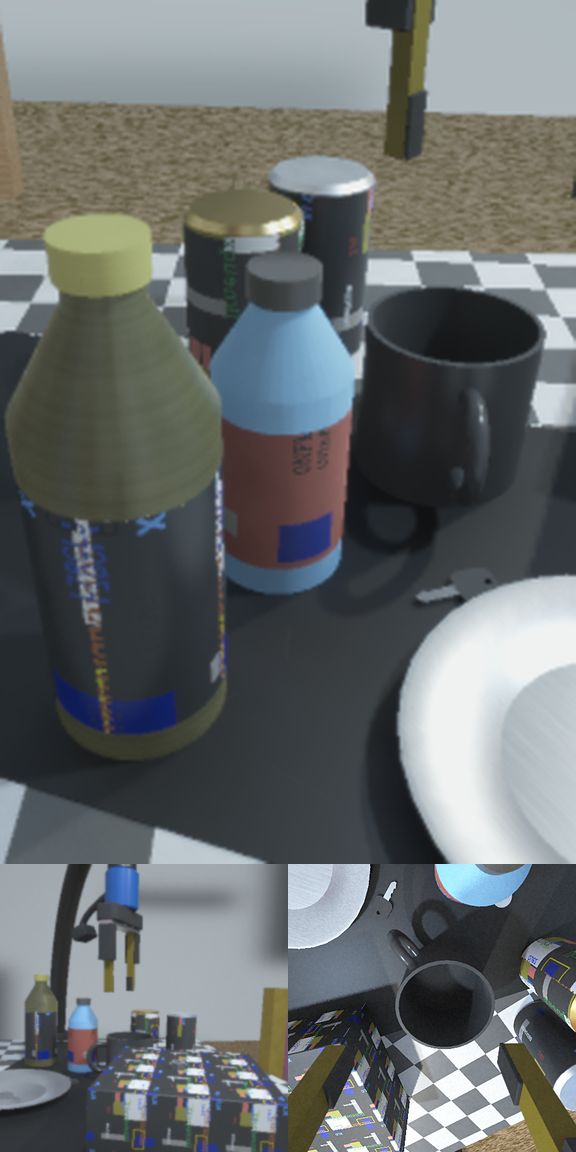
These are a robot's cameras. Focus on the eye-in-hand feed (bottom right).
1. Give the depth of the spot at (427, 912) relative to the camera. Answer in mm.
approximately 242 millimetres
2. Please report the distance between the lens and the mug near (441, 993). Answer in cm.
approximately 28.3 centimetres
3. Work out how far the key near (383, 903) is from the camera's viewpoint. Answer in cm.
approximately 23.5 centimetres
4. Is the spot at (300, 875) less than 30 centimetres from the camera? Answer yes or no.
yes
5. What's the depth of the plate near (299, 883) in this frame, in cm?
approximately 22.7 centimetres
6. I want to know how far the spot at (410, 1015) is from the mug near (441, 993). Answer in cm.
approximately 6.2 centimetres
